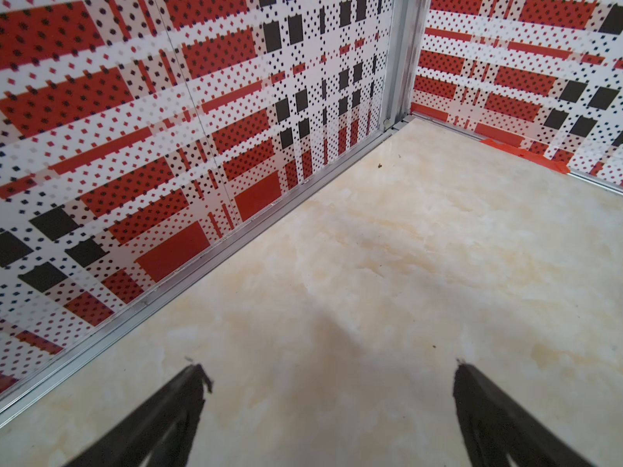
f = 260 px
### Of the two, the spot at pixel <532, 209> and the spot at pixel <97, 111>, which one is farther back?
My answer is the spot at pixel <532, 209>.

### How far does the camera sit from the spot at pixel <597, 209> in inches? A rough figure will do.
Depth: 10 inches.

### Distance, the spot at pixel <166, 119> to the spot at pixel <532, 209> in inches? A rough figure will do.
I get 15 inches.

### Is the spot at pixel <467, 92> in excess of 30 inches from the lens? (yes/no)
no

### Can you tell me whether the spot at pixel <463, 118> or the spot at pixel <166, 119> is closer to the camera?
That's the spot at pixel <166, 119>.

### Could you estimate how far the spot at pixel <41, 271> is from the camera in inches? A rough figure will do.
Approximately 9 inches.

